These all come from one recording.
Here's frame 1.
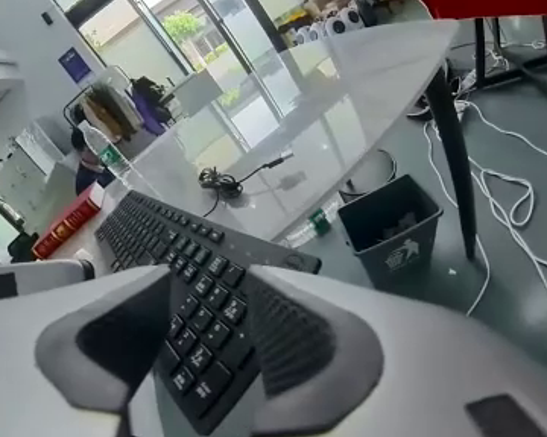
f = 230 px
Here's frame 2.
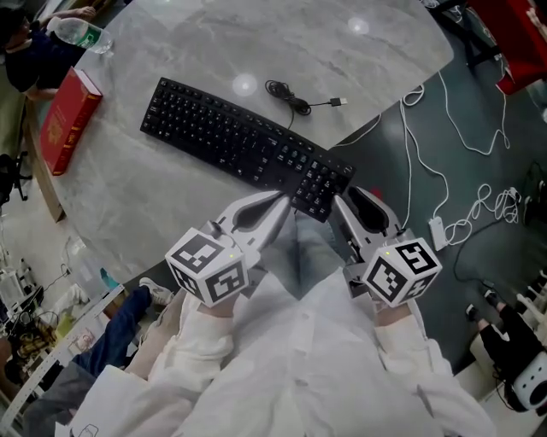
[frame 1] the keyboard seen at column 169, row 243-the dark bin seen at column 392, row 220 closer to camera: The keyboard
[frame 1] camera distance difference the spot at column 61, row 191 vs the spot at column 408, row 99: 1.9 meters
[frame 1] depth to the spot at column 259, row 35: 2.9 meters
